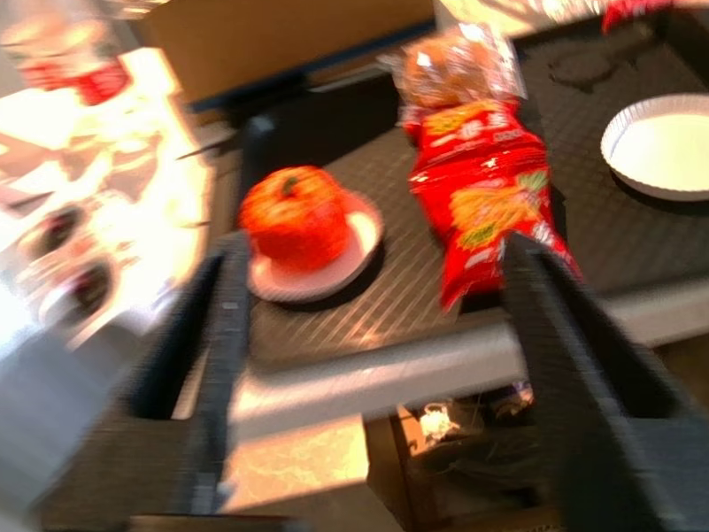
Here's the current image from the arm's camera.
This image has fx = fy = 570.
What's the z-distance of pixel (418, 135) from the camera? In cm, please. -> 47.2 centimeters
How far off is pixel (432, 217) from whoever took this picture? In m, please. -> 0.386 meters
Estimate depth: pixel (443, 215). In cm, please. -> 38.0 centimeters
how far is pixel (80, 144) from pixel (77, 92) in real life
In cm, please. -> 7.0 centimeters
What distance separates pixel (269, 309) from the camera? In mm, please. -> 410 millimeters
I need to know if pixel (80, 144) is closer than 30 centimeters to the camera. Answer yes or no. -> no
